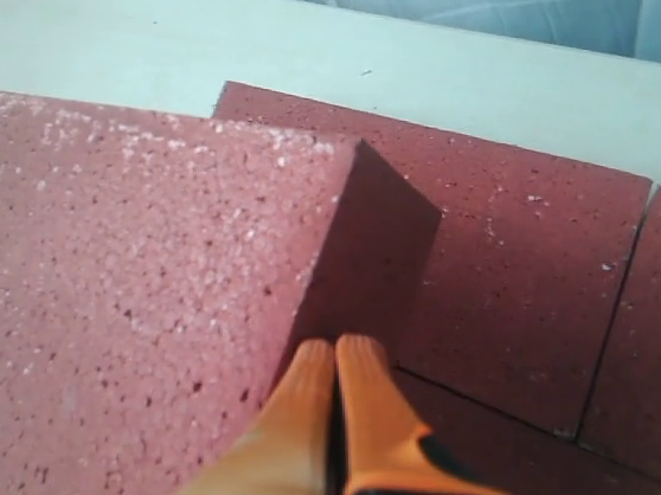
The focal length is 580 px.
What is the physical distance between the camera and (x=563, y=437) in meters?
0.241

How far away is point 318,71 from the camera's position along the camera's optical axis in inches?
14.43

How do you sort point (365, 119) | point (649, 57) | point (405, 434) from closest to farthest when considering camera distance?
point (405, 434), point (365, 119), point (649, 57)

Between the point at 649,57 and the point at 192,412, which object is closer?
the point at 192,412

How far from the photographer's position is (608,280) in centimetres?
24.5

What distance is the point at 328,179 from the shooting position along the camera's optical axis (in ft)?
0.404

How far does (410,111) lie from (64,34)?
304 millimetres

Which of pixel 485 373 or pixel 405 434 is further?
pixel 485 373

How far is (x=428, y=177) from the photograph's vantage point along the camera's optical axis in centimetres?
28.3

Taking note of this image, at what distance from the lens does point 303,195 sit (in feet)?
0.408

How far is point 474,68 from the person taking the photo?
329mm

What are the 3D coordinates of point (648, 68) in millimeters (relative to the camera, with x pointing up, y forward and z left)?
(93, 298, -164)

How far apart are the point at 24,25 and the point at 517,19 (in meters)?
0.394

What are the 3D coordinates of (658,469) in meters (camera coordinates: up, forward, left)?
(-0.085, 0.227, -0.126)

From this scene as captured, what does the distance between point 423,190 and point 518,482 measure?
13.4cm

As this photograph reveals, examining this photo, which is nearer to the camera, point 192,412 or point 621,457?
point 192,412

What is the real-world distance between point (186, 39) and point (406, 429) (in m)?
0.393

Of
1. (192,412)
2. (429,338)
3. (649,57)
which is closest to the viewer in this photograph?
(192,412)

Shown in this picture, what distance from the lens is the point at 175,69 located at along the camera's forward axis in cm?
41.5

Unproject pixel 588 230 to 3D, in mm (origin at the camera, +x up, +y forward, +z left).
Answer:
(7, 252, -111)

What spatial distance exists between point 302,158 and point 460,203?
0.163 meters

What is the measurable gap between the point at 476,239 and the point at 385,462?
20.5 cm

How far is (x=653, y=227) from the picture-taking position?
24.3 cm
